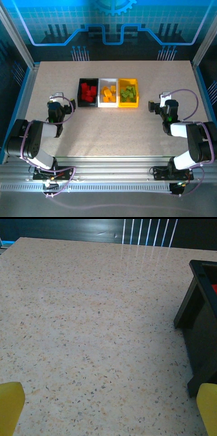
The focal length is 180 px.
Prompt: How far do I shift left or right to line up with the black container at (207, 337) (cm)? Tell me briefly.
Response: That's 8.9 cm to the right.

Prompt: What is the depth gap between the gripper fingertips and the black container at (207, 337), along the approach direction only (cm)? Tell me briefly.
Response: Estimated 7.4 cm.

